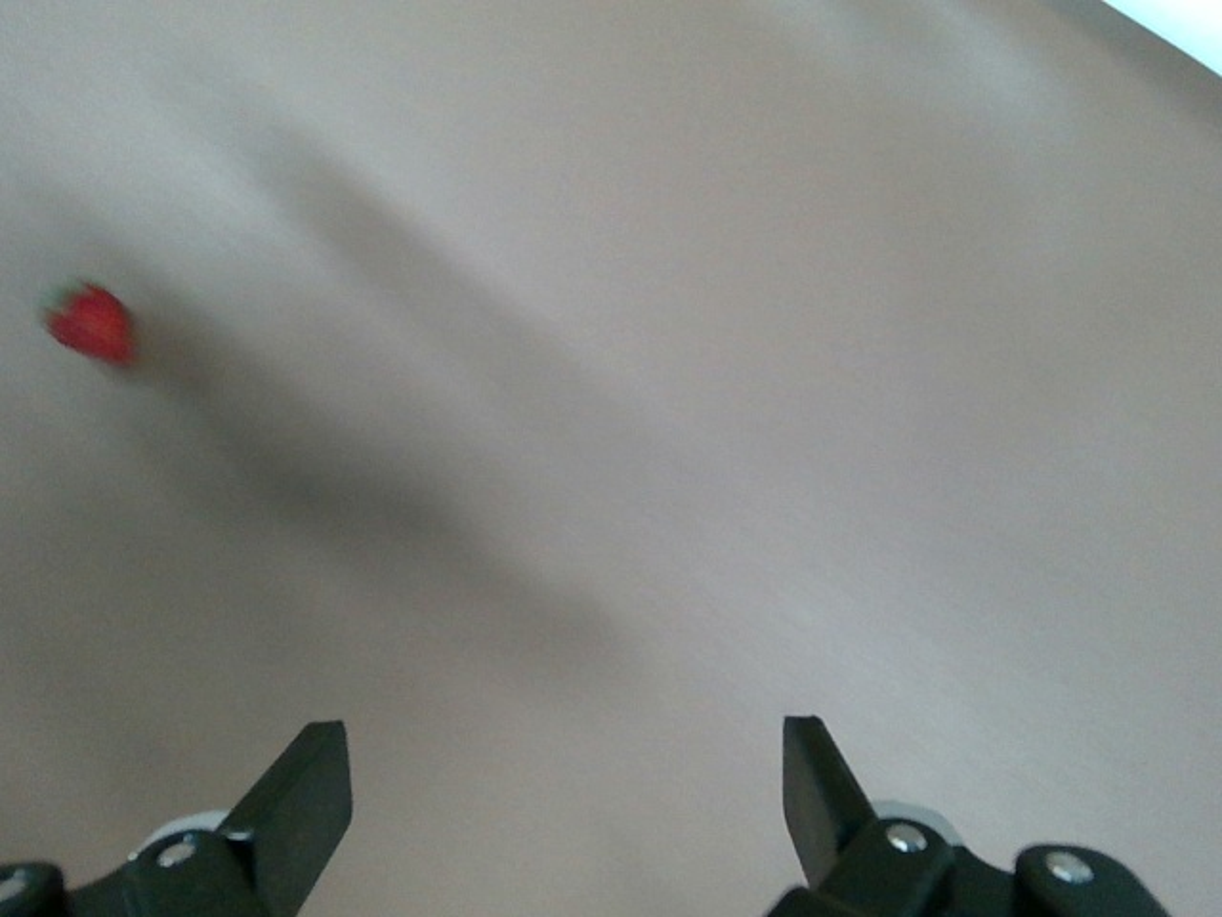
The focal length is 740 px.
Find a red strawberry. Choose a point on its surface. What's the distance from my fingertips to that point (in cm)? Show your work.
Where the fingertips would meet: pixel (567, 730), depth ≈ 16.4 cm
Red strawberry: pixel (90, 323), depth ≈ 31.5 cm
Ahead = object depth - fingertip depth = 31.5 - 16.4 = 15.1 cm
Right of the fingertips ≈ -21.5 cm
Down from the fingertips ≈ -11.9 cm
Straight-line distance = √(ahead² + right² + down²) = √(15.1² + (-21.5)² + (-11.9)²) = 28.8 cm
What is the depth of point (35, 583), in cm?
31.5
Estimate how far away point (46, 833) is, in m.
0.302
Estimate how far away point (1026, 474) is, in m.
0.327
